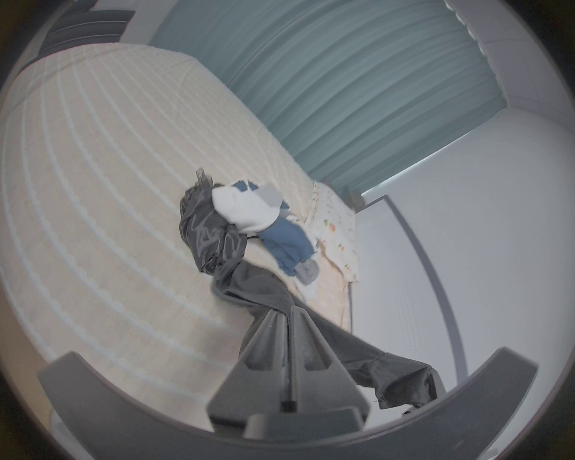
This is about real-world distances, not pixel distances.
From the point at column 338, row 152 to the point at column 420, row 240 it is 106.3 cm.
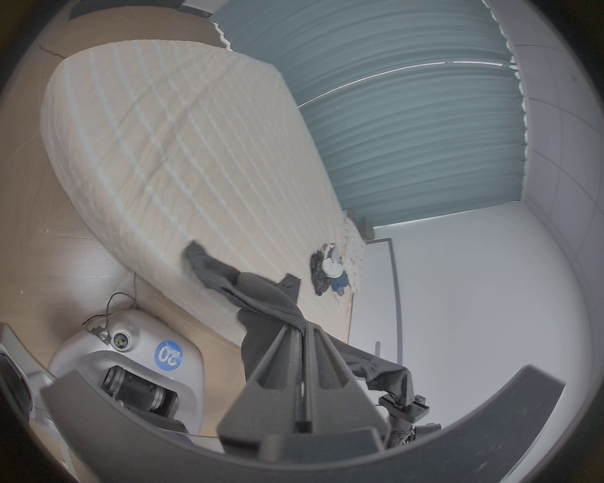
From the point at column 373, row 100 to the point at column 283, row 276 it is 172.2 cm.
